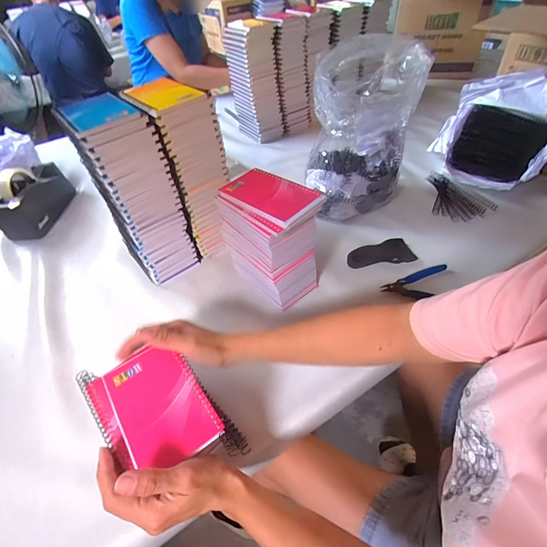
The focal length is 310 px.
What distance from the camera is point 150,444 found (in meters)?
0.29

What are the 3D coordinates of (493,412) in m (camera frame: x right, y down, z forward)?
(0.176, 0.111, 0.250)

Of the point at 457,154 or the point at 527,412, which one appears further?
the point at 457,154

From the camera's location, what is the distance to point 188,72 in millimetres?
1086

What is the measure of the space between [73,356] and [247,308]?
0.27 metres

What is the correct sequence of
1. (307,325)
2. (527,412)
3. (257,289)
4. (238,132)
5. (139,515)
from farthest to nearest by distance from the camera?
(238,132)
(257,289)
(307,325)
(139,515)
(527,412)

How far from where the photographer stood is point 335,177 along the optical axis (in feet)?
1.93

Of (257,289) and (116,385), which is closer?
(116,385)

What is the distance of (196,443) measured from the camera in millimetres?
291

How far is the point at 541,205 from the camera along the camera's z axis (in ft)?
2.01

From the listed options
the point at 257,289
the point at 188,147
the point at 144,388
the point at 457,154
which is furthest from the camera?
the point at 457,154

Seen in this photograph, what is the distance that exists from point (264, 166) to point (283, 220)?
1.830ft

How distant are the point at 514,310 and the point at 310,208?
237 mm

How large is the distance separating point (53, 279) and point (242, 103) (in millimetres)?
655

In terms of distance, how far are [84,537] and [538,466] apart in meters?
0.42

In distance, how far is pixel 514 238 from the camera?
56.6 centimetres

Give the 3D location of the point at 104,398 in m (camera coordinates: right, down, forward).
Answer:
(-0.177, 0.131, 0.329)

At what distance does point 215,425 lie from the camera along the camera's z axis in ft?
0.99

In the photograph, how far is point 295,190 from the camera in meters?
0.43

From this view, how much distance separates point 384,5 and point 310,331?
3.335 ft

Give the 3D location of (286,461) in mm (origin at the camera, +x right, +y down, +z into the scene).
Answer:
(20, 279, 465)

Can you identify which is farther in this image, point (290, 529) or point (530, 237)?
point (530, 237)

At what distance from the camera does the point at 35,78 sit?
142.0cm
